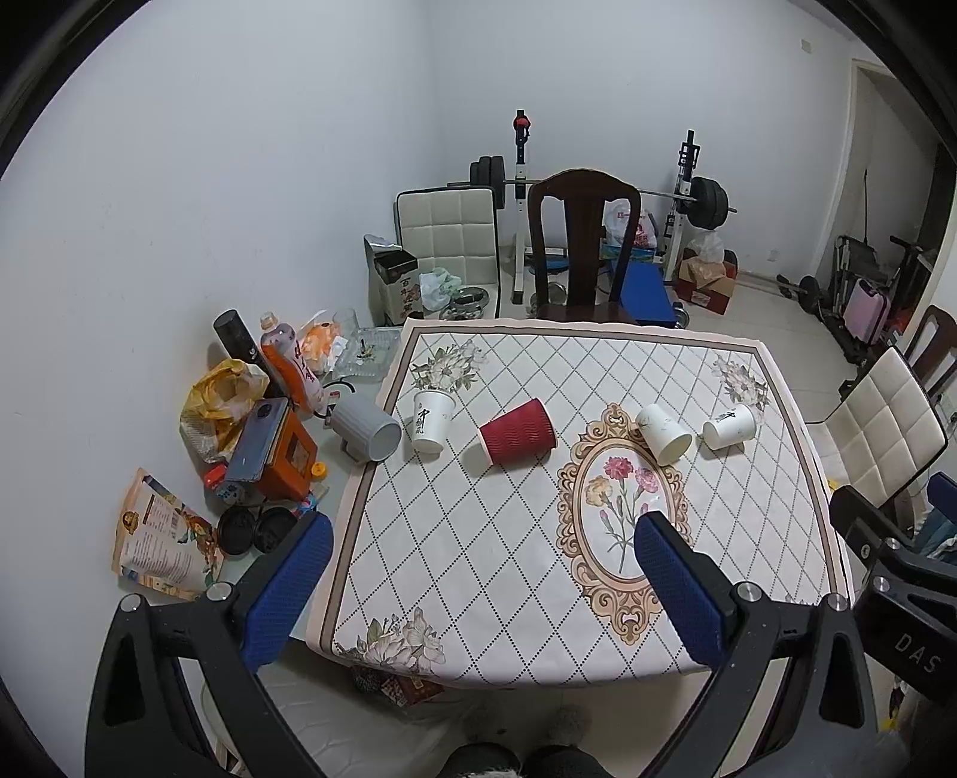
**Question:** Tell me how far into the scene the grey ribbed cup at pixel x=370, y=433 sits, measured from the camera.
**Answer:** roughly 551 mm

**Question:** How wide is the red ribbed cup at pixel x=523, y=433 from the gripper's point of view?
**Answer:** roughly 75 mm

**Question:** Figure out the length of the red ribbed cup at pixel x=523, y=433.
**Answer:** roughly 108 mm

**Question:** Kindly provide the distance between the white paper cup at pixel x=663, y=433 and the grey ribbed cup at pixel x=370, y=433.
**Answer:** roughly 457 mm

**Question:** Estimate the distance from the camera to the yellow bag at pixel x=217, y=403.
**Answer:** roughly 488 mm

